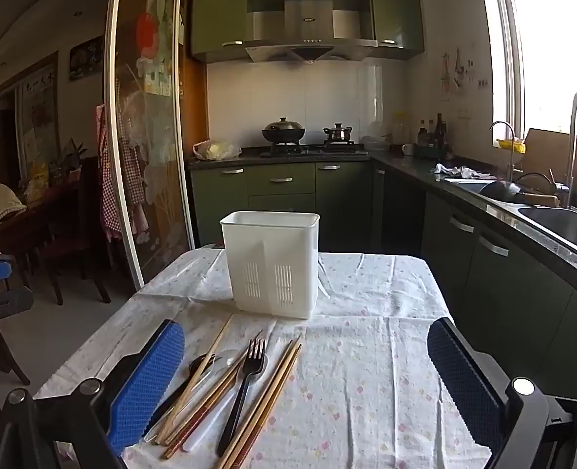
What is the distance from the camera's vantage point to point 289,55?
2049 mm

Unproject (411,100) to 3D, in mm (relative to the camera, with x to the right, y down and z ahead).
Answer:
(1032, -1146, 2224)

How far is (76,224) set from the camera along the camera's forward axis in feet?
6.088

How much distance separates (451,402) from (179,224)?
6.109ft

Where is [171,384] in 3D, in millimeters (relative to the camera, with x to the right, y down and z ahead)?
(-155, 193, 335)

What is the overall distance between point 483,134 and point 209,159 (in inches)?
70.31

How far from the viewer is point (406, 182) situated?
1.327m

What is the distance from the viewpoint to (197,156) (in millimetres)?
2025

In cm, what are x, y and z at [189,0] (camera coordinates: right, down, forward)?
(-77.4, -178.1, 168.5)

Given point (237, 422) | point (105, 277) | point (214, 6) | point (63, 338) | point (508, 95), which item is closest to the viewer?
point (237, 422)

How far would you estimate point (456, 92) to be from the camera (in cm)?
159.1

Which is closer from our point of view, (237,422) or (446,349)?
(446,349)

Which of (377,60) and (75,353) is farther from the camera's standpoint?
(377,60)

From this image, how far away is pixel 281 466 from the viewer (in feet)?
0.750

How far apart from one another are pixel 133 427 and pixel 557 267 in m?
0.673

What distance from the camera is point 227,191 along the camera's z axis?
204.0cm

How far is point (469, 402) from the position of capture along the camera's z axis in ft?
0.228

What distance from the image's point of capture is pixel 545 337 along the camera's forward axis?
1.418 ft

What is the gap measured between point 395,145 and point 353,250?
0.979m

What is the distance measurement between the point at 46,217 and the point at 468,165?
2796mm

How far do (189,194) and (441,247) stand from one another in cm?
166.5

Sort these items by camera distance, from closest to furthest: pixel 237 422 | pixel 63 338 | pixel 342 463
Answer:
pixel 342 463, pixel 237 422, pixel 63 338
